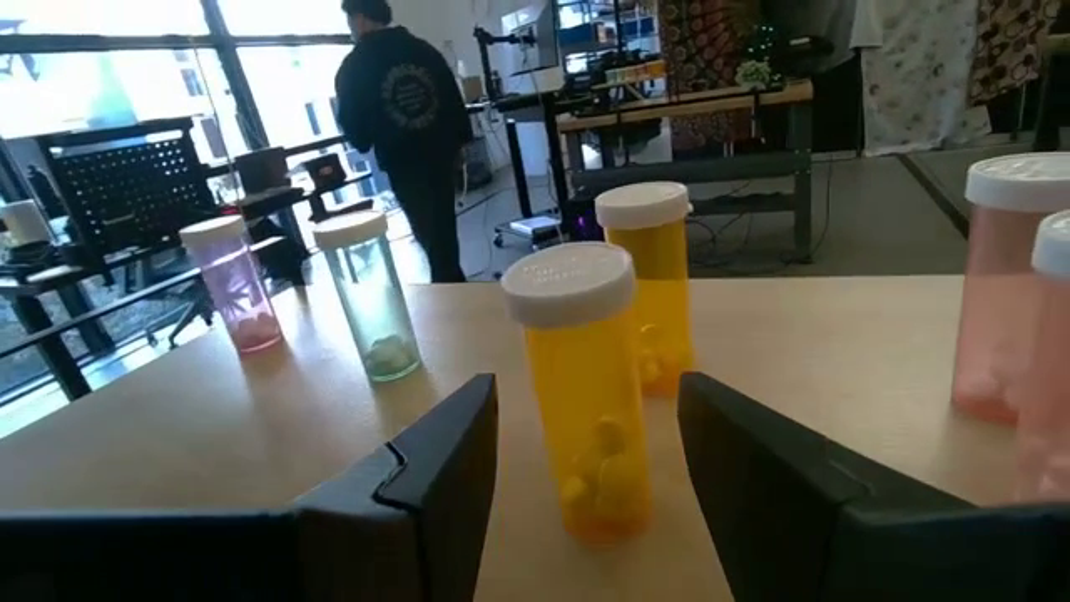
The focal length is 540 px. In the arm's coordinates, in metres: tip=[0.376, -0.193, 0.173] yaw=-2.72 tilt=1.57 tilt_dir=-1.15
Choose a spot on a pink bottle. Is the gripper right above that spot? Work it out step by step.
Pink bottle: pixel (243, 286)
Going straight down, the gripper lands at: (598, 393)
Error right in the image: about -0.156 m
Error up in the image: about 0.143 m
Image right, in the arm's axes = (cos(yaw), sin(yaw)) = (cos(-2.72), sin(-2.72)) = (-0.912, -0.409)
Image up, in the arm's axes = (-sin(yaw), cos(yaw)) = (0.409, -0.912)
Move = error right * image right + error up * image up = -0.156 * (-0.912, -0.409) + 0.143 * (0.409, -0.912) = (0.201, -0.067) m
Target = tip + move = (0.376, -0.193) + (0.201, -0.067) = (0.577, -0.260) m
Distance to move = sqrt(0.201^2 + (-0.067)^2) = 0.212 m
Lined up (within 0.02 m)? 0.212 >= 0.02, so no
